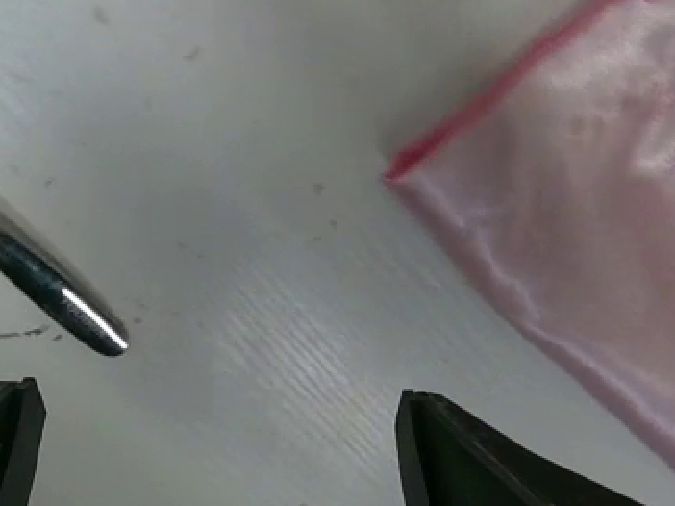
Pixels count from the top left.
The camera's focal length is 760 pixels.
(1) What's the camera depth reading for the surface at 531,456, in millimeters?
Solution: Approx. 108 millimeters
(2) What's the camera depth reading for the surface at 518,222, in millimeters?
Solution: Approx. 221 millimeters
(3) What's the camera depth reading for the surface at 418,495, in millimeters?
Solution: Approx. 140 millimeters
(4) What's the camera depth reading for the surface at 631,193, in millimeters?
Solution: Approx. 223 millimeters
